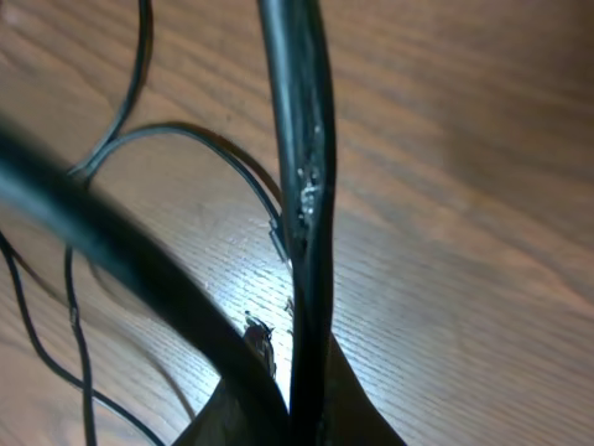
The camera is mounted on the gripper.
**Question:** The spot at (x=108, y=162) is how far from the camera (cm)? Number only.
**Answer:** 24.5

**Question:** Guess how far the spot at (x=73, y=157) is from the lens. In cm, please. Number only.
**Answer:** 25.2

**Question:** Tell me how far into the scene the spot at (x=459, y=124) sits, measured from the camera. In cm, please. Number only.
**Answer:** 18.7

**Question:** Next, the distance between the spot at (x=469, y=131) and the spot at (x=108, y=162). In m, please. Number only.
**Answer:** 0.205

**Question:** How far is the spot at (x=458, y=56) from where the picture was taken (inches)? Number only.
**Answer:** 7.3

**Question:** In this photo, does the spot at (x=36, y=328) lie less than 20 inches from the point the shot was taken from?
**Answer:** yes

